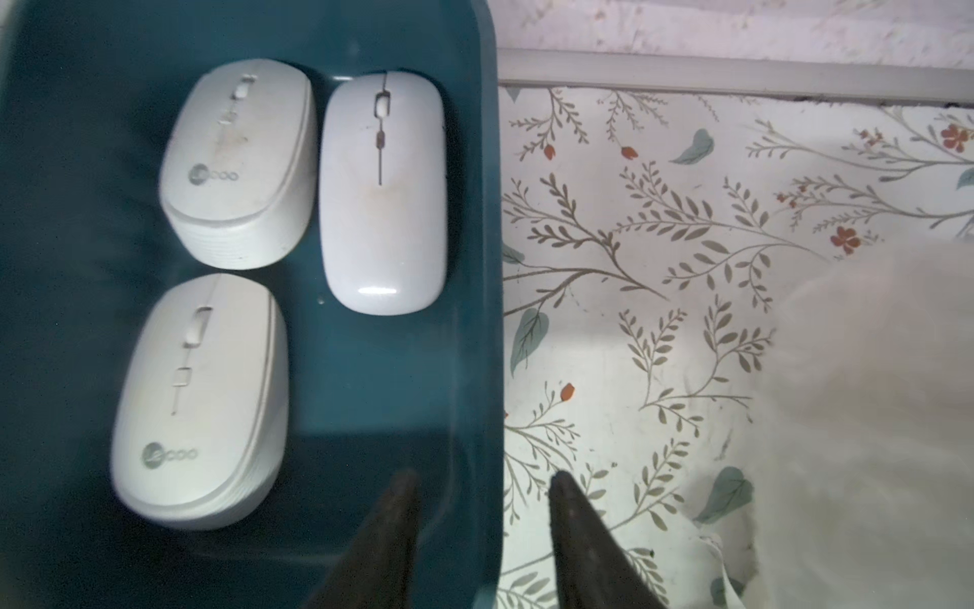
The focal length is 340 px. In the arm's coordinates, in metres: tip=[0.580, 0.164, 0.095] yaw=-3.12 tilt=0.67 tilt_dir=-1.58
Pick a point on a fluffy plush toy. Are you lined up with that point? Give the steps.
Fluffy plush toy: pixel (869, 395)
Where the gripper would land, going straight down: (485, 492)
Gap right in the picture ≈ 0.075 m
Gap up in the picture ≈ 0.027 m
Picture right, in the arm's axes = (cos(yaw), sin(yaw)) = (cos(-3.12), sin(-3.12)) = (-1.000, -0.022)
Picture up, in the arm's axes = (-sin(yaw), cos(yaw)) = (0.022, -1.000)
Move = gap right * picture right + gap up * picture up = 0.075 * (-1.000, -0.022) + 0.027 * (0.022, -1.000) = (-0.074, -0.029) m
New position = tip + move = (0.580, 0.164) + (-0.074, -0.029) = (0.506, 0.135) m
Distance to move = sqrt((-0.074)^2 + (-0.029)^2) = 0.079 m
Lined up (within 0.02 m)? 0.079 >= 0.02, so no
